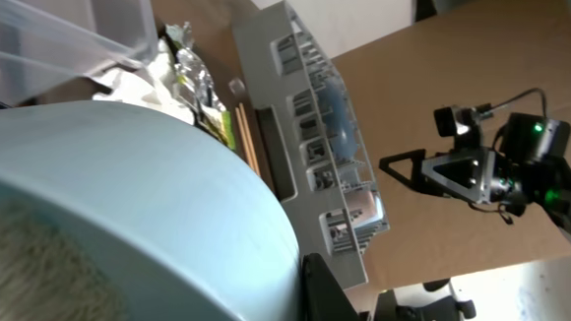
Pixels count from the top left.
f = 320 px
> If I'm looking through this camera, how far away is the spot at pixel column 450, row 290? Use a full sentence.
From where the picture was taken, the spot at pixel column 450, row 290 is about 3143 mm away.
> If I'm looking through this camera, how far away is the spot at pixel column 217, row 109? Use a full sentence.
From where the picture was taken, the spot at pixel column 217, row 109 is about 346 mm away.
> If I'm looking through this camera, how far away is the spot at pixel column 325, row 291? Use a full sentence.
From where the picture was taken, the spot at pixel column 325, row 291 is about 68 mm away.
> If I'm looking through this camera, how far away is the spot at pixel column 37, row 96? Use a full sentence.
From where the picture was taken, the spot at pixel column 37, row 96 is about 195 mm away.
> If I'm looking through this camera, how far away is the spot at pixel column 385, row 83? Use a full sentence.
From where the picture was taken, the spot at pixel column 385, row 83 is about 1067 mm away.
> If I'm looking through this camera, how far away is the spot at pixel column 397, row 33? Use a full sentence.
From where the picture was taken, the spot at pixel column 397, row 33 is about 1051 mm away.
